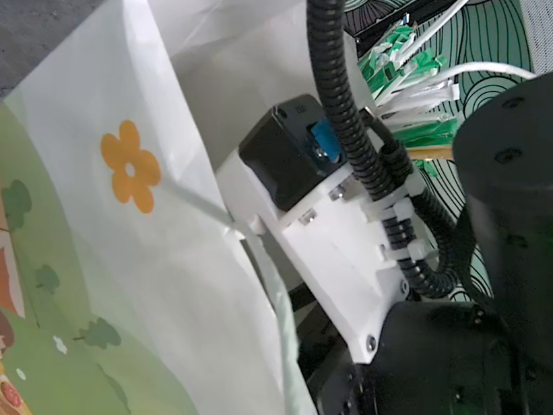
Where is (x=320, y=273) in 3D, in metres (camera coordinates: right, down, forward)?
(0.014, 0.019, 0.135)

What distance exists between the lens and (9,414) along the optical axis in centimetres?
25.7

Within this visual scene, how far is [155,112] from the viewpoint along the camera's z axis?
0.125m

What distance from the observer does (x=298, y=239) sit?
13.0 centimetres

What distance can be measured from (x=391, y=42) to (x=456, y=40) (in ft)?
1.432

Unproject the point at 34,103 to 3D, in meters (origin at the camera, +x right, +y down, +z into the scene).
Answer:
(-0.074, -0.030, 0.150)

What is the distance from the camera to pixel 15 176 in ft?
0.577

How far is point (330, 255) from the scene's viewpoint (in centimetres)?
13.7

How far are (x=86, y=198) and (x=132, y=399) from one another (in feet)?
0.265

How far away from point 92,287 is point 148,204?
55 mm

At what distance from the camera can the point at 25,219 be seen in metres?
0.183

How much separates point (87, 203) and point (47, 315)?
2.90 inches

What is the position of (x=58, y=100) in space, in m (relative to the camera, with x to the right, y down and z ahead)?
(-0.064, -0.030, 0.143)

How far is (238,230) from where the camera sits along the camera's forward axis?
0.128 m

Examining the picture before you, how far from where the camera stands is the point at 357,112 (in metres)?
0.116

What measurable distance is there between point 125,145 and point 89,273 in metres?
0.058

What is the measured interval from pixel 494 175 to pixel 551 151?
14mm

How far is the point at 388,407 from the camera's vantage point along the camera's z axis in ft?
0.493
